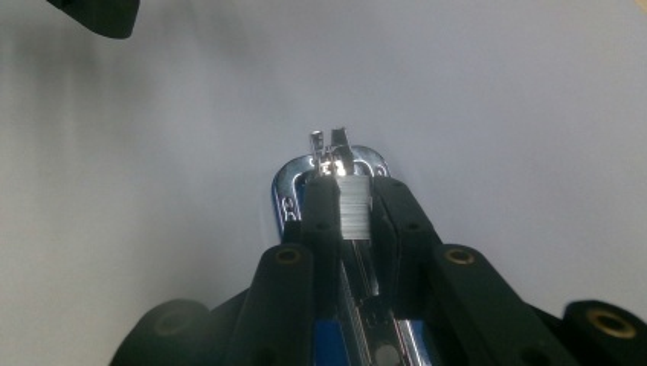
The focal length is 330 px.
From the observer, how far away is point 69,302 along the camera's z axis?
0.482 ft

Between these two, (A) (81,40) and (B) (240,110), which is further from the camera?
(A) (81,40)

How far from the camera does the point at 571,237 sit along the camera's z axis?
153mm

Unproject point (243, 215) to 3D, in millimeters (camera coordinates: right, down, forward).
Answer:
(-39, 16, 162)

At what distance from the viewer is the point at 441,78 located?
19.3 centimetres

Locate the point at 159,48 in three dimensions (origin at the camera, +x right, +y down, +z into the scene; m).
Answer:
(-0.103, -0.085, 0.209)

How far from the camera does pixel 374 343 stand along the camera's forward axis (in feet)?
0.30

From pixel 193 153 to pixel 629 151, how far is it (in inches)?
8.97

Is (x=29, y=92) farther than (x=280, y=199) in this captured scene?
Yes

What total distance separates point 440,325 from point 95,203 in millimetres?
172

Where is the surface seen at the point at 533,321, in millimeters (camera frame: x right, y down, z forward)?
(33, 21, 51)

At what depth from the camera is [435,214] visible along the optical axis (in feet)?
0.52

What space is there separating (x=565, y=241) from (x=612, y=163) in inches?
2.11

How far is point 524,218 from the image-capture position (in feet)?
0.52

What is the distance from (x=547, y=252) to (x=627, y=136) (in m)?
0.08

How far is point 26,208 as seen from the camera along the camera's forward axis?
0.17 metres

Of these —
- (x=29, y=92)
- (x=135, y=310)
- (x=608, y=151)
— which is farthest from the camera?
(x=29, y=92)

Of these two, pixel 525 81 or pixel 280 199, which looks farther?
pixel 525 81

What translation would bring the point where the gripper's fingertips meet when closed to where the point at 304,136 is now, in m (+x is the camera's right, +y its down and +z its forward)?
(-0.019, -0.031, 0.067)

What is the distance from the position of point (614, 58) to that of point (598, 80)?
2.1cm

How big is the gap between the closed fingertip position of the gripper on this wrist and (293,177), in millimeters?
46

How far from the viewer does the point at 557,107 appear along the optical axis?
0.600 ft

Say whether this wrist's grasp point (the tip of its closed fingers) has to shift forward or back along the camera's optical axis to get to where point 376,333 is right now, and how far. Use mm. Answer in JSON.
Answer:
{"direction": "back", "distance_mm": 20}

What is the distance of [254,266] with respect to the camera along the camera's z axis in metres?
0.15

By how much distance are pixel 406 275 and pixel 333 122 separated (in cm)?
12.2

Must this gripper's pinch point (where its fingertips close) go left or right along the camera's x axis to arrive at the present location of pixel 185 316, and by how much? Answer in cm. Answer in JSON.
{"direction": "left", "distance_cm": 3.3}

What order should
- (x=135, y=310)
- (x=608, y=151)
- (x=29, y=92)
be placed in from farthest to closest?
(x=29, y=92) > (x=608, y=151) > (x=135, y=310)
